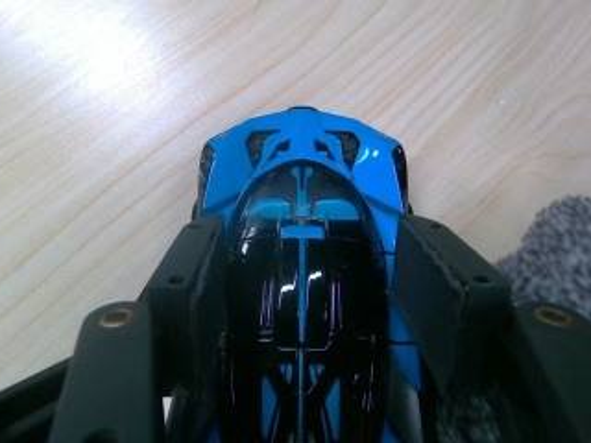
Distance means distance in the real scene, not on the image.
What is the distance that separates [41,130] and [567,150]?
0.710 feet

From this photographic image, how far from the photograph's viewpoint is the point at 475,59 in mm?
184

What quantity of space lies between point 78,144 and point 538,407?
174mm

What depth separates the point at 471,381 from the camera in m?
0.073

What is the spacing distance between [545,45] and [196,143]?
164mm

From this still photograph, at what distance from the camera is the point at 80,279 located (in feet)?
0.445

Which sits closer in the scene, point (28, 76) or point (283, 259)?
point (283, 259)

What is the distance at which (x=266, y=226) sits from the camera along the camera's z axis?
0.096 metres

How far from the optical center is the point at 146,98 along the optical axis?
0.574ft

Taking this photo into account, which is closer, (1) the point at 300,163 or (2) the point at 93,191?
(1) the point at 300,163

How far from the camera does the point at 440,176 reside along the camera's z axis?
6.11 inches

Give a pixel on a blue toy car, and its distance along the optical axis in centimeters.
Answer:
(301, 242), 9.0 centimeters

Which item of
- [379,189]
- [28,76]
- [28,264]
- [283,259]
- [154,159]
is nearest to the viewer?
[283,259]

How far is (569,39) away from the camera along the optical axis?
0.623 ft

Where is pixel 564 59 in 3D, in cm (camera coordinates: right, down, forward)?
(11.9, -7.2, 18.4)

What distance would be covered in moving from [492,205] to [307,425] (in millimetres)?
109

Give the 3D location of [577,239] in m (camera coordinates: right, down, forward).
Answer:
(0.089, 0.006, 0.131)

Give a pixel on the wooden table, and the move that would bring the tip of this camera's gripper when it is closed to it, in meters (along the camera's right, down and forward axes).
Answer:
[50, 139], offset (-0.108, -0.043, 0.051)

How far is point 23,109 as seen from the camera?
173 mm
